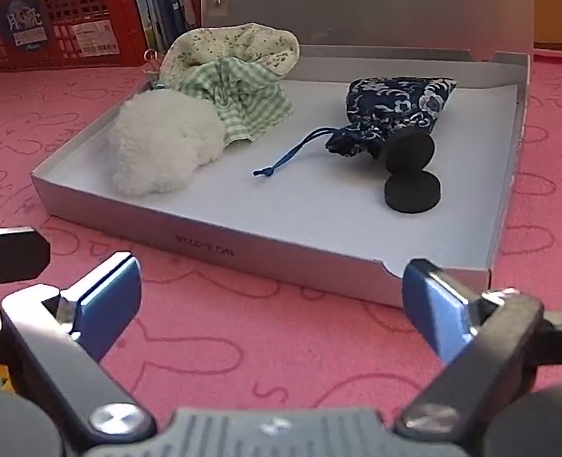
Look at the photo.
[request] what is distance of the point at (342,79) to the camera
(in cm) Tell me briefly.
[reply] About 43.5 cm.
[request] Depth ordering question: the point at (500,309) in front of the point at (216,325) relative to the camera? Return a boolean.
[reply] true
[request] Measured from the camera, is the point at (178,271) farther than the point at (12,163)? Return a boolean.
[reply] false
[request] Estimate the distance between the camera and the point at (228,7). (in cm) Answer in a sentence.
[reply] That's 48.7 cm.
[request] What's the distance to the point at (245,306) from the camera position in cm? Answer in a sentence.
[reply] Its depth is about 27.1 cm.
